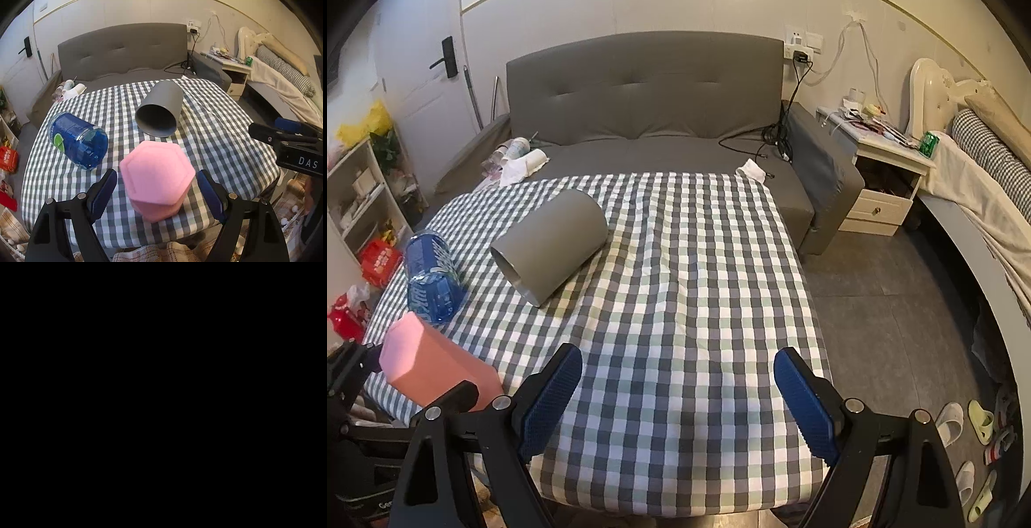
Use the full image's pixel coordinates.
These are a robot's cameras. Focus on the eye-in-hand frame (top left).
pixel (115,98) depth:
31 cm
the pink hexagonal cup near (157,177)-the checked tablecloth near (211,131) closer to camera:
the pink hexagonal cup
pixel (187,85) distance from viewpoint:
36 cm
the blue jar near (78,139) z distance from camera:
14 cm
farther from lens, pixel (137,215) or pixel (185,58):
pixel (185,58)
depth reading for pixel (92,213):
6 cm
